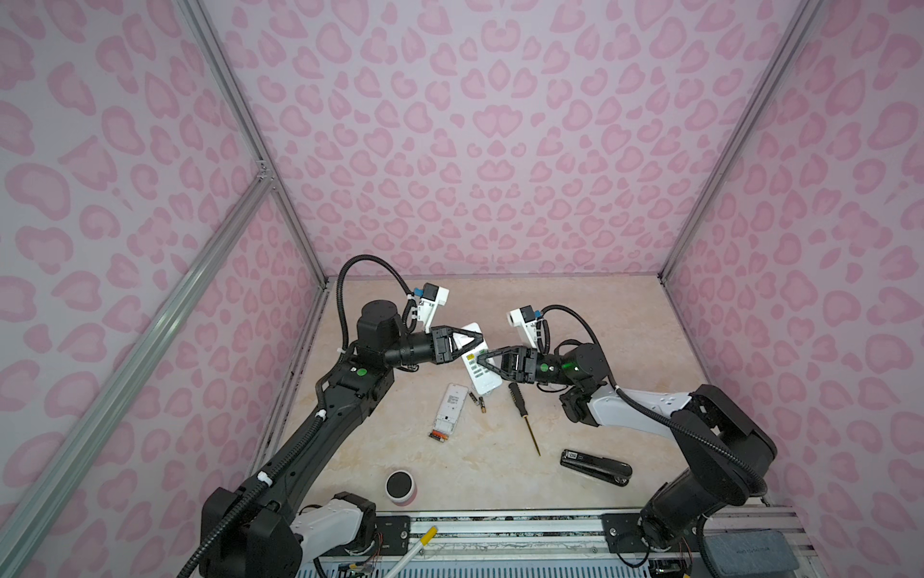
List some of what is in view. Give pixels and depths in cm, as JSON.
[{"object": "white remote control", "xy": [453, 400], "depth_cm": 92.3}, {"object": "pink black tape roll", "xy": [400, 487], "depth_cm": 76.6}, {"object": "black stapler", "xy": [617, 473], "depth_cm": 79.4}]
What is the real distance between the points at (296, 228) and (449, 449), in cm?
77.0
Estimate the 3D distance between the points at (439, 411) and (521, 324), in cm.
37.1
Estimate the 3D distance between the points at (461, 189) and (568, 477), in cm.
79.1
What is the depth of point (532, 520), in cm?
77.6
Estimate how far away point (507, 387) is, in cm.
95.2
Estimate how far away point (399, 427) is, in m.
0.901
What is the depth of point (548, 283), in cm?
121.2
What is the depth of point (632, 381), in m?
0.985
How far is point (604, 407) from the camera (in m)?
0.626
